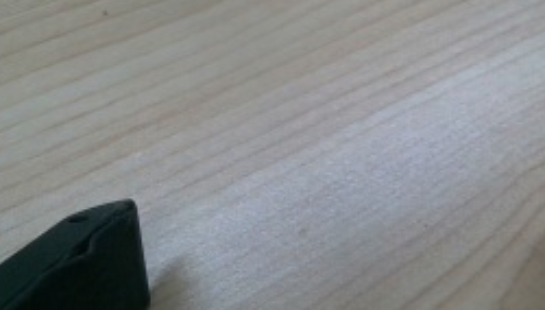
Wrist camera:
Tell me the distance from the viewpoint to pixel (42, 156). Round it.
12 cm
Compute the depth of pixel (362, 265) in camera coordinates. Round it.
10 cm
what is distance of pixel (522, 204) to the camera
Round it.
10 cm
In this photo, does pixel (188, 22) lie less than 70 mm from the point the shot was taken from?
No
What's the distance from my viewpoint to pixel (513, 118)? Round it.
11 cm
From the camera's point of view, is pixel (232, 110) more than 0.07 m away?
Yes
